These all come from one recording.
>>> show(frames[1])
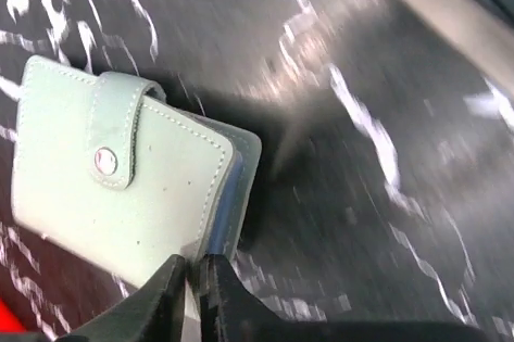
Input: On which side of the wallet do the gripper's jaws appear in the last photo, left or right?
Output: Right.
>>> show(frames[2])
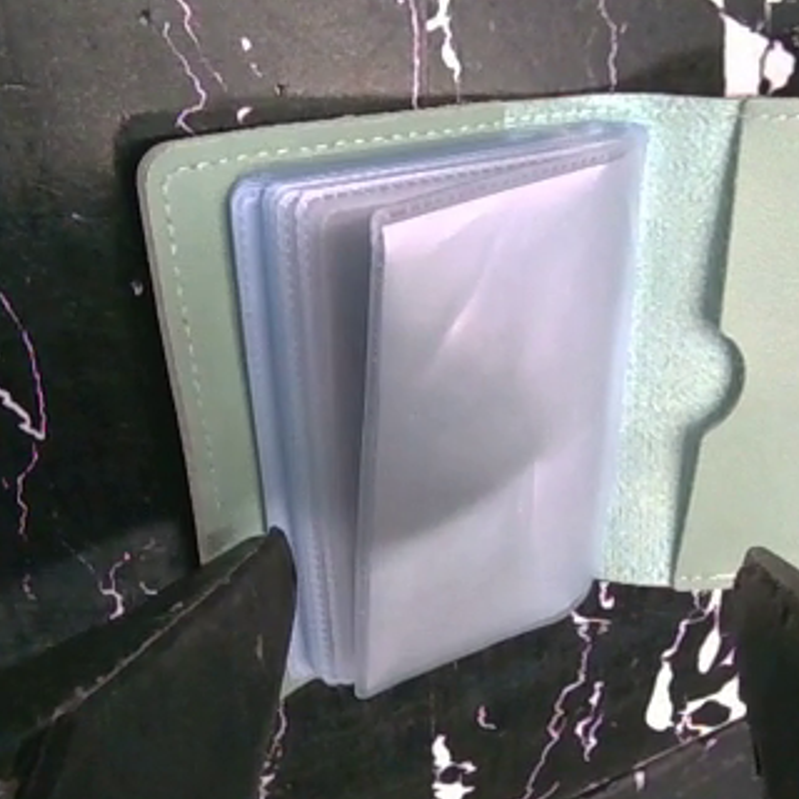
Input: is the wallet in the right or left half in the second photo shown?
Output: Right.
